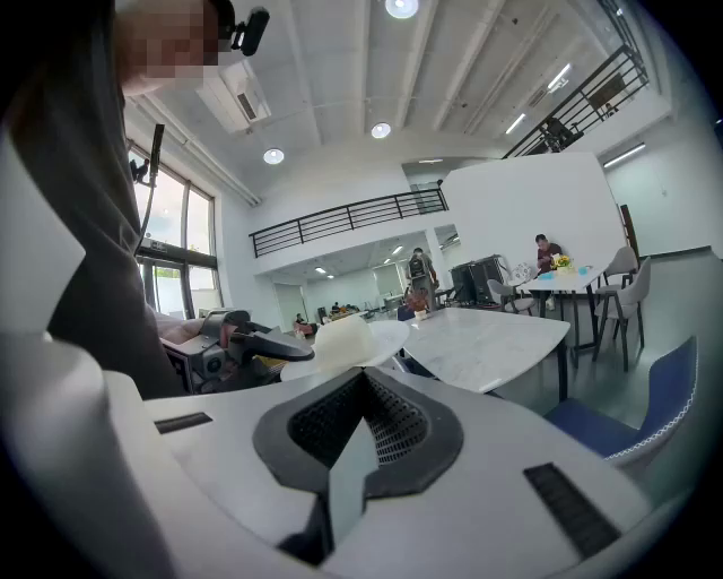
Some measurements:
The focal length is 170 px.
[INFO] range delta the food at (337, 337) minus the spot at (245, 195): -396 centimeters
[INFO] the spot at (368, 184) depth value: 473 centimeters
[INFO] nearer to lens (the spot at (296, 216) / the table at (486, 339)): the table at (486, 339)
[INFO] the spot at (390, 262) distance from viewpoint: 744 centimeters
